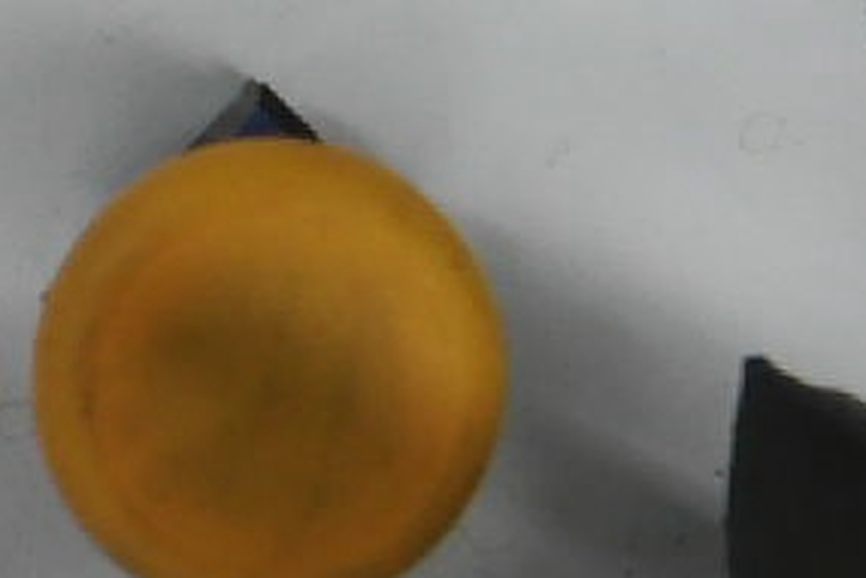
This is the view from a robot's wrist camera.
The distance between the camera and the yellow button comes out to 119 millimeters.
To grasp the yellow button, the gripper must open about 38 millimeters.
